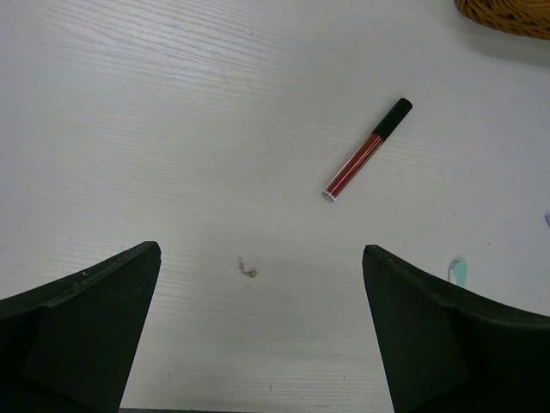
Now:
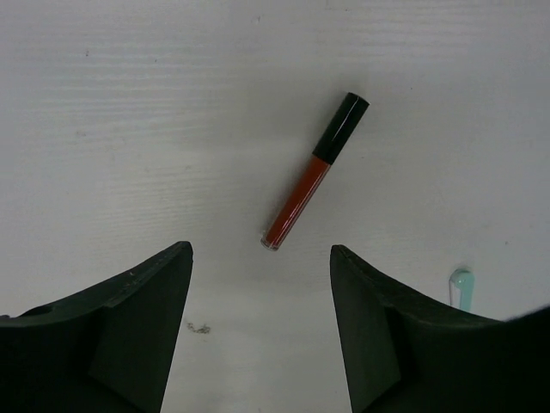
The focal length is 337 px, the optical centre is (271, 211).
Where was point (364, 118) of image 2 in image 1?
[408, 116]
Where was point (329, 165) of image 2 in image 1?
[383, 141]
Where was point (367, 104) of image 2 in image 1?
[411, 106]
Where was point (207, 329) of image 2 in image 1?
[254, 273]
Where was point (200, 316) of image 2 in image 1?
[253, 257]
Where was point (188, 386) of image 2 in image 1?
[217, 338]
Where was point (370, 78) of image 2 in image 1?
[413, 95]
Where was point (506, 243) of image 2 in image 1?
[489, 243]
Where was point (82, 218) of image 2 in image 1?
[199, 140]
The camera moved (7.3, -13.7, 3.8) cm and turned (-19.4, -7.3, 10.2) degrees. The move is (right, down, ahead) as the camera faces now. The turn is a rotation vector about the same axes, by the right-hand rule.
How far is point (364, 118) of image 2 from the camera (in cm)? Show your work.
Match in image 1: (408, 116)
Lens distortion: small
Corrected for the turn = (408, 116) rotated by (19.4, 7.3, -10.2) degrees = (459, -75)
Parallax in y = -75 - 118 = -193 px
Pixels from centre = -75 - 211 = -286 px
Depth = (focal length * move down - pixels from centre * move ahead) / parallax = (337 * (-13.7) - (-286) * 3.8) / (-193) = (-4616.9 - (-1086.8)) / (-193) = -3530.1 / (-193) = 18.3 cm
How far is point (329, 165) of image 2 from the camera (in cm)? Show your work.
Match in image 1: (383, 141)
Lens distortion: small
Corrected for the turn = (383, 141) rotated by (19.4, 7.3, -10.2) degrees = (427, -29)
Parallax in y = -29 - 165 = -194 px
Pixels from centre = -29 - 211 = -240 px
Depth = (focal length * move down - pixels from centre * move ahead) / parallax = (337 * (-13.7) - (-240) * 3.8) / (-194) = (-4616.9 - (-912)) / (-194) = -3704.9 / (-194) = 19.1 cm
